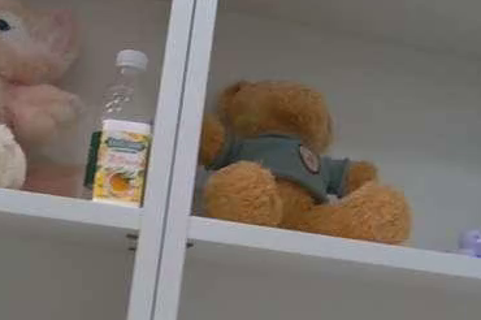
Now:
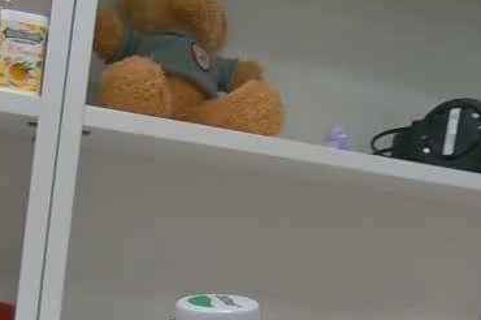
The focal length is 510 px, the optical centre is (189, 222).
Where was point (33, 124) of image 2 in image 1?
[133, 236]
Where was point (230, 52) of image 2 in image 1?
[338, 152]
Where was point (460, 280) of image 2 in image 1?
out of view
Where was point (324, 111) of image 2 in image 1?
[444, 211]
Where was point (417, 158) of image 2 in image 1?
out of view
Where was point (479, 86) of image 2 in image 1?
out of view
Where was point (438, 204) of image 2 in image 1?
out of view
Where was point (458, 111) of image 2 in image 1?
out of view
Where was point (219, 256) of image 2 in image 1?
out of view
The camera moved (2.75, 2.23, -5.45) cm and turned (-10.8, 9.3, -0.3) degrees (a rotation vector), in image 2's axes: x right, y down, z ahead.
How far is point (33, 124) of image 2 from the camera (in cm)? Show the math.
In image 1: (133, 236)
Lens distortion: small
Without the rotation = (133, 236) rotated by (10.8, -9.3, 0.3) degrees = (46, 137)
Disparity in x = 46 − 33 = 13 px
Pixels from centre = 46 − 189 = -143 px
Depth = (focal length × move right − pixels from centre × move ahead) ÷ disparity = (510 × 2.75 − (-143) × (-5.45)) ÷ 13 = (1402.5 − 779.35) ÷ 13 = 623.15 ÷ 13 = 47.9 cm
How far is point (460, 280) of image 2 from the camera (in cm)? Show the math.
In image 1: out of view, so can't triangulate
Depth by eye ≈ 86.7 cm
